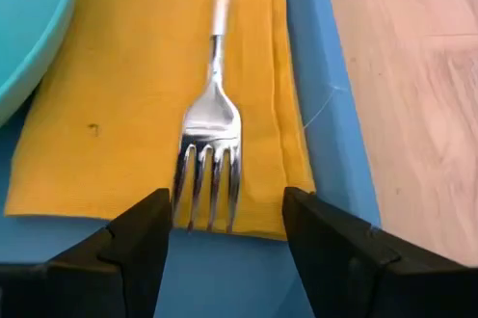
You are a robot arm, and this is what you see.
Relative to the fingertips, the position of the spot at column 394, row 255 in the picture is lower.
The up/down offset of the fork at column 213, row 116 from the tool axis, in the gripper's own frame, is 2.2 centimeters up.
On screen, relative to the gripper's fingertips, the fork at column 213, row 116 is higher.
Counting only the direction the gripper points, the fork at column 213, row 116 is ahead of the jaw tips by 3.0 centimeters.
